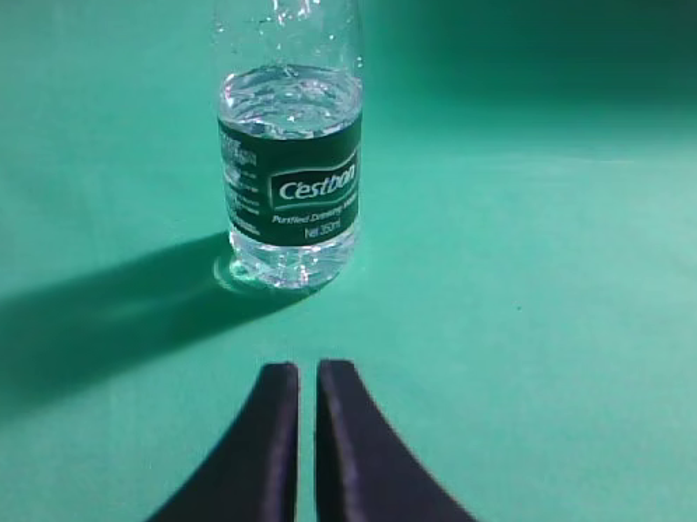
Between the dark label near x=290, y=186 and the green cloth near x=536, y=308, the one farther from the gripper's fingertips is the green cloth.
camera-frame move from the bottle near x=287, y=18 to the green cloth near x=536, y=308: 10.9 cm to the right, 11.1 cm down and 5.5 cm forward
